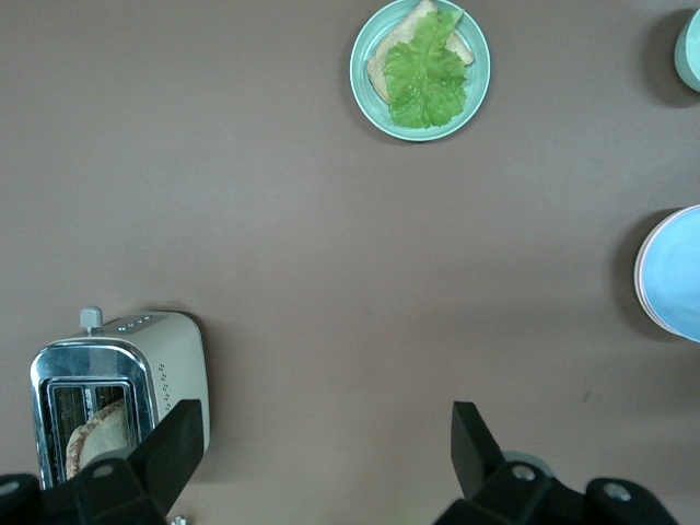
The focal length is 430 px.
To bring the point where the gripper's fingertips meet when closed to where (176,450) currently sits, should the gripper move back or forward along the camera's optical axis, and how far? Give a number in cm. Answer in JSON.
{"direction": "back", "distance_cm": 3.5}

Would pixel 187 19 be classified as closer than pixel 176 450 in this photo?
No

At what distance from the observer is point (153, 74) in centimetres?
63.9

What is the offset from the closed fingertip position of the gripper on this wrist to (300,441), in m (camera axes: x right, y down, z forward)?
(-0.077, 0.223, 0.529)

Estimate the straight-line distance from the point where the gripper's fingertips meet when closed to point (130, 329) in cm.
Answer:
48.3

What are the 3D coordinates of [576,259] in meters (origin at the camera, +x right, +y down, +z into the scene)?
(0.342, -0.011, 0.645)

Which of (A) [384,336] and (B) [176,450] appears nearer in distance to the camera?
(B) [176,450]

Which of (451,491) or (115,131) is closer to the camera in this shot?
(115,131)

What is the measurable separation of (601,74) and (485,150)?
19.8cm

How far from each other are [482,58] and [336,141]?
240 mm

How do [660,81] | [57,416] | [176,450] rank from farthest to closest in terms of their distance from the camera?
[660,81], [57,416], [176,450]

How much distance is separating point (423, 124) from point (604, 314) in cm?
40.3

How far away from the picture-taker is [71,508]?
10.0 cm

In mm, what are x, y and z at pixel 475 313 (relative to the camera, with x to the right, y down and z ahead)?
(189, 72, 659)

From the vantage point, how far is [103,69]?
2.101 feet

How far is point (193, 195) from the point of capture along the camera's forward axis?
0.656 m

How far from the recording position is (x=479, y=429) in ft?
0.420

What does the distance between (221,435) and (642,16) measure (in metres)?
0.904

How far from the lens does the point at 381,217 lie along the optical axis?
648 millimetres

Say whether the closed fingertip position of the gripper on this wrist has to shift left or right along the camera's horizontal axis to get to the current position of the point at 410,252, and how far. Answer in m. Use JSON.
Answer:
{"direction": "right", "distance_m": 0.098}

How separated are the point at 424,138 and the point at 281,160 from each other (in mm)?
217

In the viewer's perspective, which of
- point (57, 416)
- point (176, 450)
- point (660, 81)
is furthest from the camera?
point (660, 81)

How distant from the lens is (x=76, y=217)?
667mm

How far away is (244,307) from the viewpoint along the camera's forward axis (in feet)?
2.205

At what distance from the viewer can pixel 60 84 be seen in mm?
645

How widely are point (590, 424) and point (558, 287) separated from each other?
0.231 meters

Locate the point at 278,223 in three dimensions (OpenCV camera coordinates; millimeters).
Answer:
(-116, -67, 655)
